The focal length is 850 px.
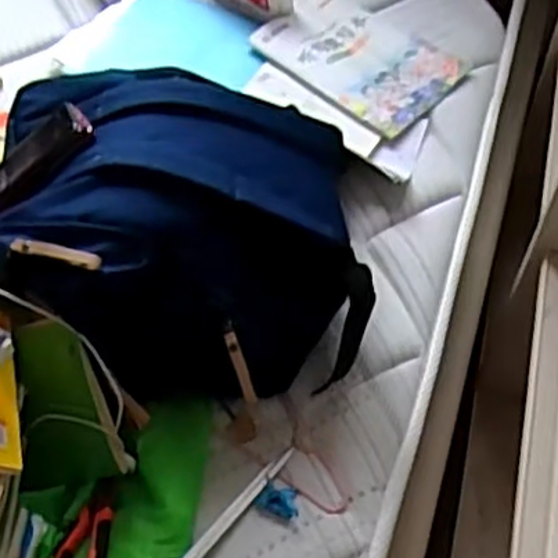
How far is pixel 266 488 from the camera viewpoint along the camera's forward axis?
872 mm

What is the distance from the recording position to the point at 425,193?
1.086m

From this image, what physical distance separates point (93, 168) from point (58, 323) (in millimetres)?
161

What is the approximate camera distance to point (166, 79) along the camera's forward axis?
98.8 cm

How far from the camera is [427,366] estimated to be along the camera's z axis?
960mm

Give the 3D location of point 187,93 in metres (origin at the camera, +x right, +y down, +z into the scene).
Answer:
(-0.104, -0.211, 0.975)

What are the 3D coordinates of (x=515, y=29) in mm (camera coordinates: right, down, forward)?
(337, -355, 1254)

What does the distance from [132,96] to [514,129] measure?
0.632 m

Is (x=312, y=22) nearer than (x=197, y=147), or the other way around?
(x=197, y=147)

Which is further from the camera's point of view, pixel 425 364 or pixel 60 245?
pixel 425 364

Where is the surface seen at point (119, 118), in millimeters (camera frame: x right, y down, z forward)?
(-176, -176, 937)

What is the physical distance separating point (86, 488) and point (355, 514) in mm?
279

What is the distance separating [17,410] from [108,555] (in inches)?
6.73

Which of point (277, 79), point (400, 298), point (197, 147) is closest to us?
point (197, 147)

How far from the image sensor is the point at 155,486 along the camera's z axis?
85.0 cm

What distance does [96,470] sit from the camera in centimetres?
86.0

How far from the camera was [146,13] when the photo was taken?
125.1cm

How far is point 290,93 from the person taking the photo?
117.3 centimetres

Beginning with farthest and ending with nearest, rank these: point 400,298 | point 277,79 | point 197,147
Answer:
point 277,79, point 400,298, point 197,147

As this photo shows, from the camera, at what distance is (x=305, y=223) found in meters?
0.857

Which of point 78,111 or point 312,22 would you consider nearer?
point 78,111

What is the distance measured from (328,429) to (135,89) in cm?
44.1

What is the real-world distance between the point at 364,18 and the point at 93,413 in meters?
0.733
